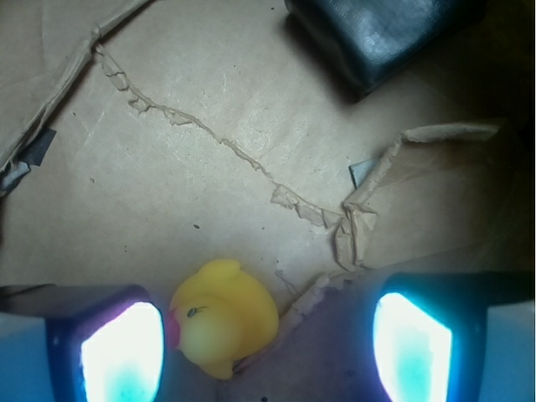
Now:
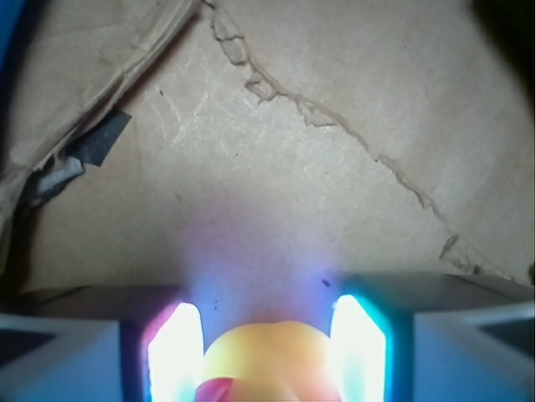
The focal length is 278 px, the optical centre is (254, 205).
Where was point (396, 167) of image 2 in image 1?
[234, 146]
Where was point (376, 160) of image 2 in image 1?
[220, 142]
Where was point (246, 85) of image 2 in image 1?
[129, 103]
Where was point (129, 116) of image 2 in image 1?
[55, 131]
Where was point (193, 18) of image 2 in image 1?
[90, 64]
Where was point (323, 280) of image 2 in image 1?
[194, 225]
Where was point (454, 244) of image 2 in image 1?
[277, 191]
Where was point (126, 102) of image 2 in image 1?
[51, 122]
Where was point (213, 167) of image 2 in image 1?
[113, 159]
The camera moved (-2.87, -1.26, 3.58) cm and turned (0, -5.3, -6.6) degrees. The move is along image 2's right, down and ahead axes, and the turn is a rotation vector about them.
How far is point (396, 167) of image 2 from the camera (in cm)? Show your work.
Same point in image 1: (234, 146)
Lens distortion: small
With the camera's turn undone = (234, 146) rotated by (0, 5.3, 6.6) degrees = (267, 146)
Disparity in x = 267 − 396 = -129 px
Pixels from centre = 267 − 254 = 13 px
Depth = (focal length × move right − pixels from centre × move ahead) / disparity = (278 × (-2.87) − 13 × 3.58) / (-129) = (-797.86 − 46.54) / (-129) = -844.4 / (-129) = 6.5 cm
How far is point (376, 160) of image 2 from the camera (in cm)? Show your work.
Same point in image 1: (220, 142)
Lens distortion: small
With the camera's turn undone = (220, 142) rotated by (0, 5.3, 6.6) degrees = (253, 140)
Disparity in x = 253 − 376 = -123 px
Pixels from centre = 253 − 254 = -1 px
Depth = (focal length × move right − pixels from centre × move ahead) / disparity = (278 × (-2.87) − (-1) × 3.58) / (-123) = (-797.86 − (-3.58)) / (-123) = -794.28 / (-123) = 6.5 cm
